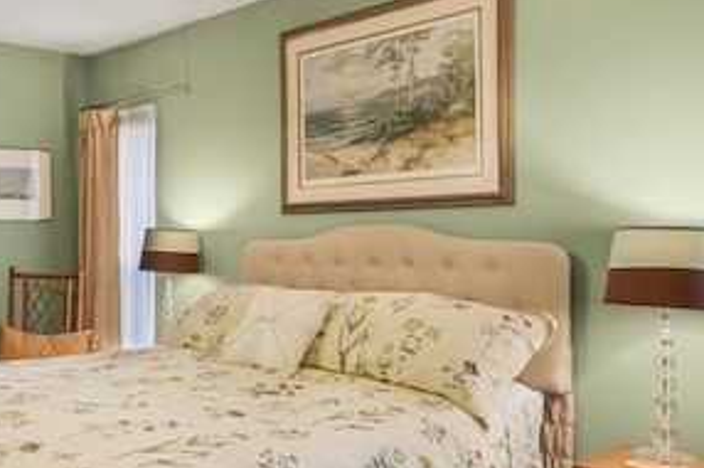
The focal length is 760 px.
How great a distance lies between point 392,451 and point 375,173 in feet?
5.51

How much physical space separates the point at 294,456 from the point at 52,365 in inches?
57.3

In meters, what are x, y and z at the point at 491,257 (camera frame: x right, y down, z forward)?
(0.51, 0.09, 3.12)

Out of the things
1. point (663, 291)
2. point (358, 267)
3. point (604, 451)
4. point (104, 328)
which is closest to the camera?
point (663, 291)

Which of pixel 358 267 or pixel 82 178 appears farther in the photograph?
pixel 82 178

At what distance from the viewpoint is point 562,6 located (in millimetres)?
3067

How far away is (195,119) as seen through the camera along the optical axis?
14.3ft

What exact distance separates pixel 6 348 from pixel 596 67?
134 inches

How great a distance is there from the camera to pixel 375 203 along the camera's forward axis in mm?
3564

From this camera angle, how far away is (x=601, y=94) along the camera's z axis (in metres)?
2.98

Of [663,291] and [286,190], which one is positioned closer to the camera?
[663,291]

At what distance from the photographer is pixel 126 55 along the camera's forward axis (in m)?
4.82

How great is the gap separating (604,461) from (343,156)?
1.76 metres

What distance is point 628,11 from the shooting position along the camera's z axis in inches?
115

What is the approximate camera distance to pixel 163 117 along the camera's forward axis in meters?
4.54

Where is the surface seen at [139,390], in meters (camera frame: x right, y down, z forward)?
(-0.72, 0.53, 2.49)

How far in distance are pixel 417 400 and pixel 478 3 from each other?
168 cm

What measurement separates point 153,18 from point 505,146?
2237mm

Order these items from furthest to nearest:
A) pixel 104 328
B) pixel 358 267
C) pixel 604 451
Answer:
pixel 104 328 > pixel 358 267 > pixel 604 451

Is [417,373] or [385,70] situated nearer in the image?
[417,373]

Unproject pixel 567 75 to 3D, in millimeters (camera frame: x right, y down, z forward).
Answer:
(776, -597, 3060)

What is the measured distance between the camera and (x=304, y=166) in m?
3.83

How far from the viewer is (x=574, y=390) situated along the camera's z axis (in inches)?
118
